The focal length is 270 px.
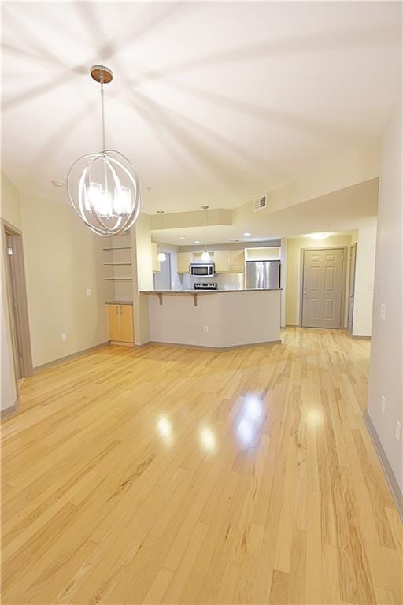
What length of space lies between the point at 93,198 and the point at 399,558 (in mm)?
2679

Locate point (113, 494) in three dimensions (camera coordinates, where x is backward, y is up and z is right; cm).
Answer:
(-181, -127, -58)

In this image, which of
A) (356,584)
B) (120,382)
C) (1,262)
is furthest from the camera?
(120,382)

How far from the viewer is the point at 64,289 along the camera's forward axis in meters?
4.65

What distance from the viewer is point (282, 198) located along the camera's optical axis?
12.7 feet

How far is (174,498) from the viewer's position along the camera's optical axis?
178 cm

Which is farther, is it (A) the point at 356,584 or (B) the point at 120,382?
(B) the point at 120,382

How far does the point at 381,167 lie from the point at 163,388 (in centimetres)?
328

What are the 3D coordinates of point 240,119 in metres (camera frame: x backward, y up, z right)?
(-2.20, 1.47, 0.31)

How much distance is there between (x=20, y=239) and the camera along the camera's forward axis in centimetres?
377

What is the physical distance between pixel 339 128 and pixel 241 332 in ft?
11.7

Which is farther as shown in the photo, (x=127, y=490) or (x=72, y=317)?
(x=72, y=317)

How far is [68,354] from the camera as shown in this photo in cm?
473

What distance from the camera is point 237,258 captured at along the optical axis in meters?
7.44

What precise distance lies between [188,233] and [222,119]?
12.5 feet

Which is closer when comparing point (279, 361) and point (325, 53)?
point (325, 53)

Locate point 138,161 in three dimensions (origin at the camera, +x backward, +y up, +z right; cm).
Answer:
(-300, 154, -70)

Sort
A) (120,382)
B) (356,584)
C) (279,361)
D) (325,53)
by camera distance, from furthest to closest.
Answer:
(279,361), (120,382), (325,53), (356,584)

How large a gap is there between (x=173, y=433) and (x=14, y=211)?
11.1 feet

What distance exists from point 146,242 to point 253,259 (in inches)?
122

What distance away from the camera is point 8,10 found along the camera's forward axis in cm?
126

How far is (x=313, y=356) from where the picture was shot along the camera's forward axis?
4.77 meters

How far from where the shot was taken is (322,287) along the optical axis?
6.96 m
